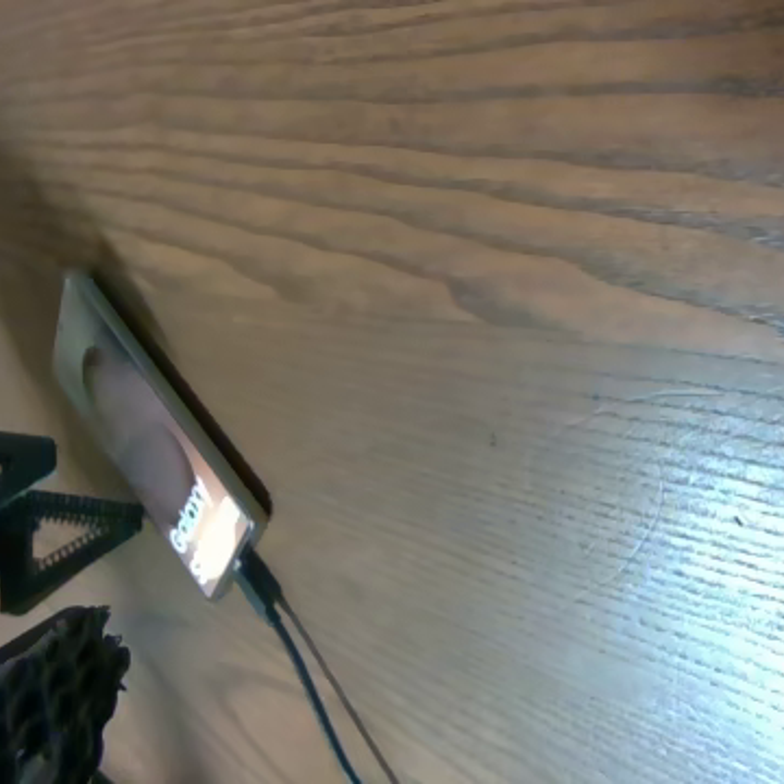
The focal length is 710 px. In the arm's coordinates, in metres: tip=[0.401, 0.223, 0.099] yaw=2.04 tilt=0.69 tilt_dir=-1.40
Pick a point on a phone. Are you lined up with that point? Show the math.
Phone: pixel (207, 512)
Going straight down, the gripper lands at: (699, 449)
Offset right in the image ≈ -0.208 m
Offset up in the image ≈ -0.073 m
Image right, in the arm's axes = (cos(yaw), sin(yaw)) = (cos(2.04), sin(2.04)) = (-0.452, 0.892)
Image up, in the arm's axes = (-sin(yaw), cos(yaw)) = (-0.892, -0.452)
Move = offset right · image right + offset up · image up = -0.208 · (-0.452, 0.892) + (-0.073) · (-0.892, -0.452) = (0.159, -0.153) m
Target = tip + move = (0.401, 0.223) + (0.159, -0.153) = (0.560, 0.070) m
Distance to move = √(0.159² + (-0.153)²) = 0.221 m
Lined up (within 0.02 m)? 0.221 ≥ 0.02, so no
